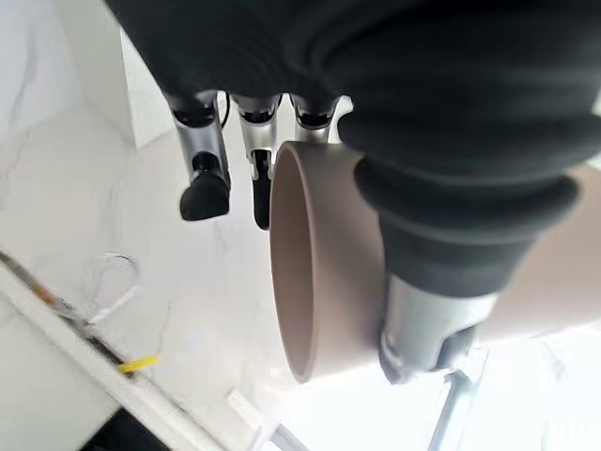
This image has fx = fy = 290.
**Looking at this photo, what's the depth of point 589,241? No need to be exact.**
The z-distance from the camera to point 589,241 is 113 mm.

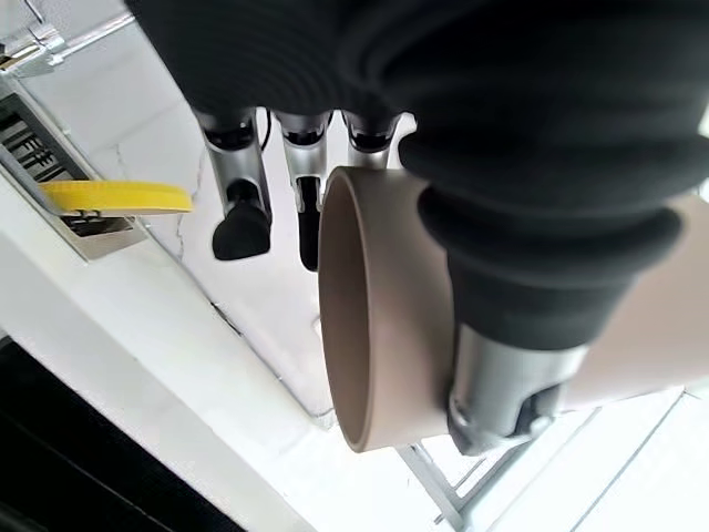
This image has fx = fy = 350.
**Looking at this photo, what's the depth of point 348,358? No need to be exact.**
The z-distance from the camera to point 348,358 is 181 mm.

